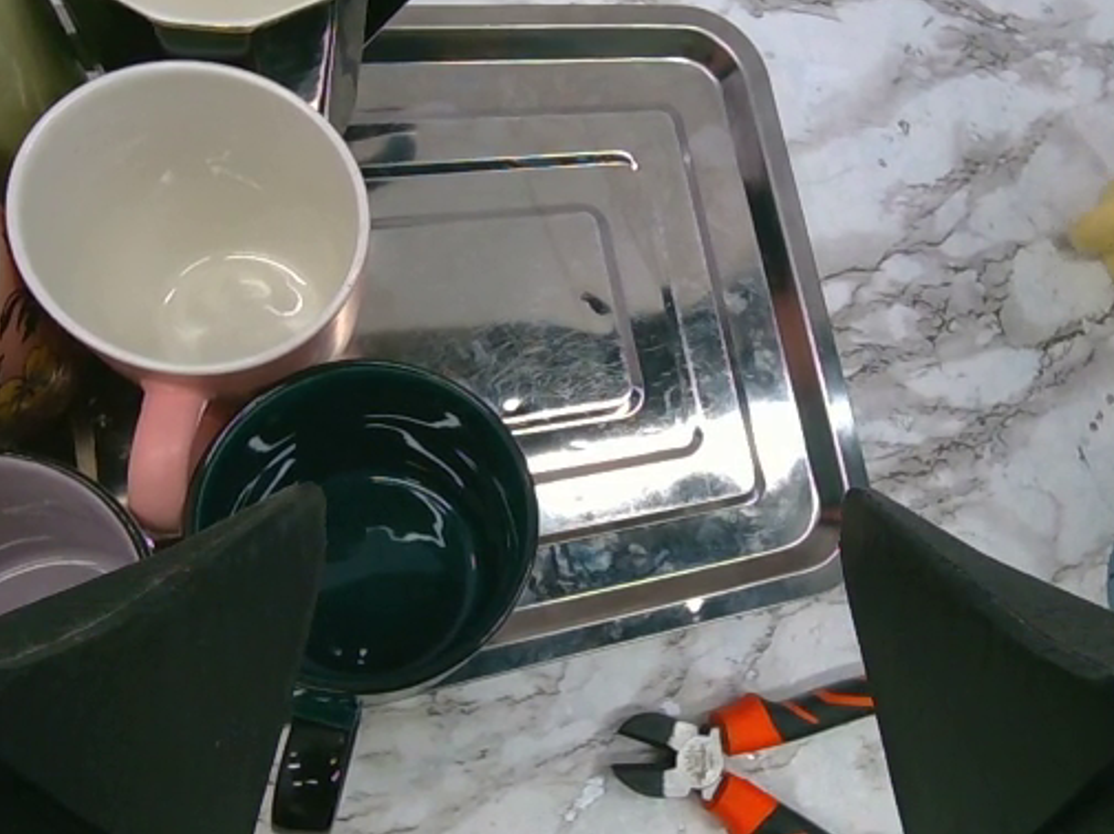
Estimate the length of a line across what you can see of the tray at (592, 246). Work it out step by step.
True size ≈ 26.0 cm
Edges: (509, 8), (664, 629)
Size in pixels = √((664 − 509)² + (629 − 8)²) = 640 px
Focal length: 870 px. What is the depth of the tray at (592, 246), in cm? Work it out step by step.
Distance = focal length × true size / size in pixels = 870 × 26.0 / 640 = 35.3 cm
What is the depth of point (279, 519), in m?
0.129
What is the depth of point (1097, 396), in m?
0.418
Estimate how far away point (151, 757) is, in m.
0.094
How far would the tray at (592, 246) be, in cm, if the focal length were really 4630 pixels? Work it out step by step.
Distance = focal length × true size / size in pixels = 4630 × 26.0 / 640 = 188.1 cm
